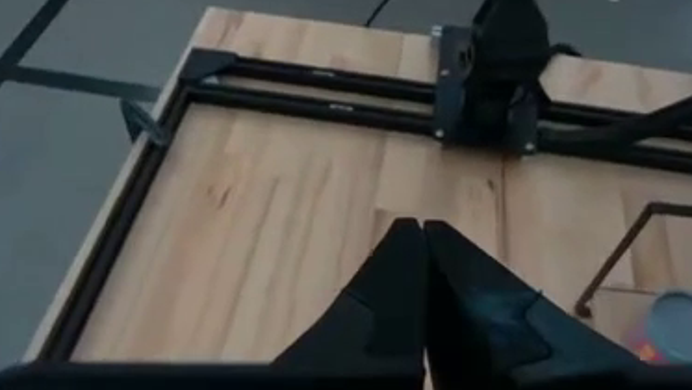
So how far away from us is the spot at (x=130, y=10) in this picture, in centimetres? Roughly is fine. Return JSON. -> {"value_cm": 222}
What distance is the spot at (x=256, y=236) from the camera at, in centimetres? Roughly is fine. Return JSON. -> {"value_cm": 65}
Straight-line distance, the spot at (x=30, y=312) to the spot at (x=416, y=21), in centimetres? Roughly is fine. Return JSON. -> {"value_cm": 155}
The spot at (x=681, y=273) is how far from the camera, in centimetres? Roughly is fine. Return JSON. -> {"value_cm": 63}
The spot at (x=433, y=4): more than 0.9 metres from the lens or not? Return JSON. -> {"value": true}
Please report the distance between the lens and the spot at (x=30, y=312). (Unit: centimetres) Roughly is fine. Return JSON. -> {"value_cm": 152}
